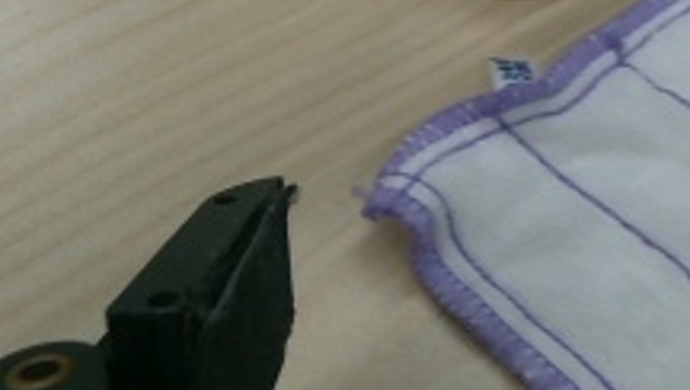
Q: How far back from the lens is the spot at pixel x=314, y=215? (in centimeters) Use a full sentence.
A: The distance from the camera to the spot at pixel x=314, y=215 is 15.6 cm.
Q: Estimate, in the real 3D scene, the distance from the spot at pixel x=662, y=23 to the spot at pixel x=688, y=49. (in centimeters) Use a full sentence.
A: Taking depth into account, the spot at pixel x=662, y=23 and the spot at pixel x=688, y=49 are 1.1 cm apart.
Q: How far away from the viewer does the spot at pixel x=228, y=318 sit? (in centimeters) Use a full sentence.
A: In camera coordinates, the spot at pixel x=228, y=318 has a depth of 7.7 cm.
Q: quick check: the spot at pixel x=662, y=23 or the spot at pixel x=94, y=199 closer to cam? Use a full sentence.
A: Of the spot at pixel x=662, y=23 and the spot at pixel x=94, y=199, the shallower in depth is the spot at pixel x=94, y=199.
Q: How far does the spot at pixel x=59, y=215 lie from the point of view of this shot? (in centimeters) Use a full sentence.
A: The camera is separated from the spot at pixel x=59, y=215 by 15.7 cm.
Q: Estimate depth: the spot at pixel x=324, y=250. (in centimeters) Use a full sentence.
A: The spot at pixel x=324, y=250 lies at roughly 15.1 cm from the camera.
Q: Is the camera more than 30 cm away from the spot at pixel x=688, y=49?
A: No
